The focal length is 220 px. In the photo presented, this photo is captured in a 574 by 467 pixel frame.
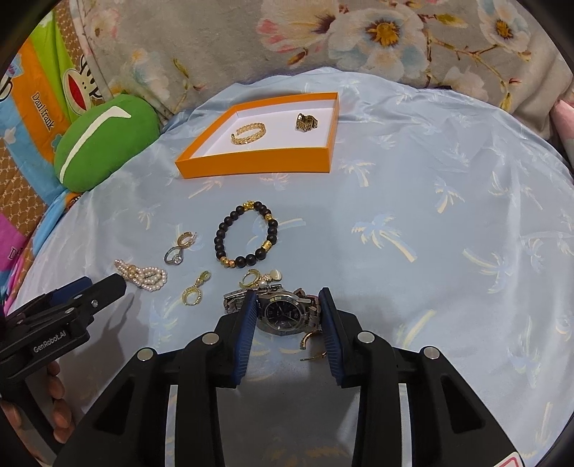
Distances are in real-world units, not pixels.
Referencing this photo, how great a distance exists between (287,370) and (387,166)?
0.22 m

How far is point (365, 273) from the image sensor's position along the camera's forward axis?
14.4 cm

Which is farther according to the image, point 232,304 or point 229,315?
point 232,304

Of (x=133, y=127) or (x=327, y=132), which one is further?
(x=133, y=127)

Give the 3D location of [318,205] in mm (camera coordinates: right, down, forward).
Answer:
(27, -32, 196)

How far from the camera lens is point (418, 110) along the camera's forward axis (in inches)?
11.13

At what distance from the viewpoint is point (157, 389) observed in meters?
0.05

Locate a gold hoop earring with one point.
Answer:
(312, 338)

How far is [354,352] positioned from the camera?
0.07 metres

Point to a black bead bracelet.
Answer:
[248,234]

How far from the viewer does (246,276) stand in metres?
0.16

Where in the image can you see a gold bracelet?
(248, 133)

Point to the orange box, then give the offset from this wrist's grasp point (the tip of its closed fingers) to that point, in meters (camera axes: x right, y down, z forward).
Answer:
[251, 165], offset (-0.043, -0.123, 0.113)

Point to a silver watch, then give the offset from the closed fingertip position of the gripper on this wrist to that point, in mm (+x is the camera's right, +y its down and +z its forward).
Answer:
(283, 313), offset (-4, 3, -11)

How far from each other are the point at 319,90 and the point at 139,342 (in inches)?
17.63

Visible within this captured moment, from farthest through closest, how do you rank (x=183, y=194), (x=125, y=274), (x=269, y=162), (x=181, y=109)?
(x=181, y=109) → (x=183, y=194) → (x=269, y=162) → (x=125, y=274)

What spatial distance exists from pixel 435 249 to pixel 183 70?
0.63 metres

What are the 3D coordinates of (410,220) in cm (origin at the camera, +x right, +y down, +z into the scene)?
(10.2, -1.8, 16.6)

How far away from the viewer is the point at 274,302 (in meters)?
0.12

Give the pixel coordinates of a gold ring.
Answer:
(306,122)

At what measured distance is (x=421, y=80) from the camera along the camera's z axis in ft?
1.10

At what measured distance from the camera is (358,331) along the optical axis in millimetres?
83

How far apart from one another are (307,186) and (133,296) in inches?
7.78
